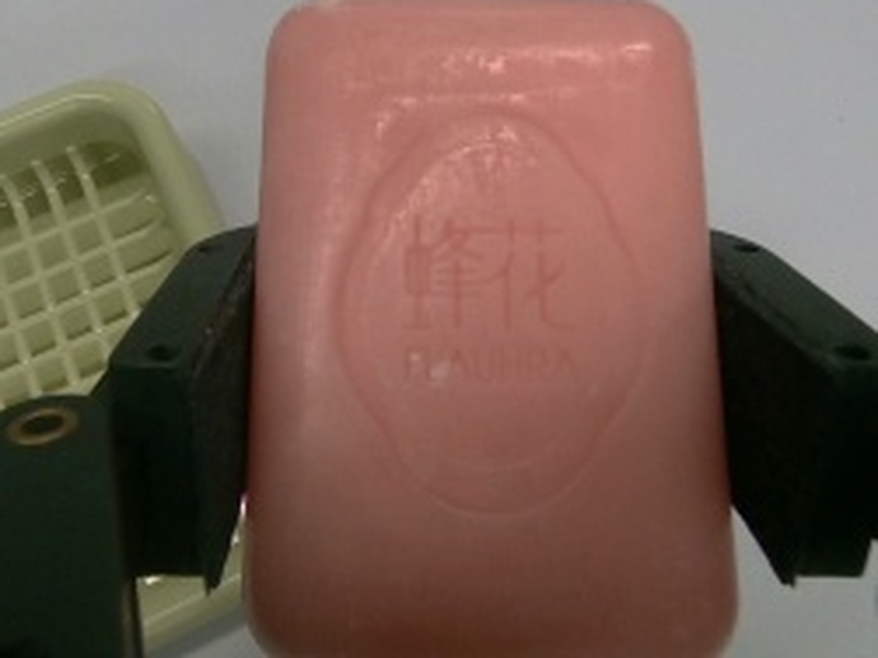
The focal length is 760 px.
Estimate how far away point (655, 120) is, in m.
0.08
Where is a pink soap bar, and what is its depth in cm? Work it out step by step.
Location: (487, 477)
Endpoints: (257, 327), (711, 327)
Span in the image = 711 - 257 = 454 px
Real span ≈ 4.7 cm
Depth = focal length · real span / span in the image = 760 · 4.7 / 454 = 7.9 cm
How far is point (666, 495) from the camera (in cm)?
7.5
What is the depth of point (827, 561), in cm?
7.2
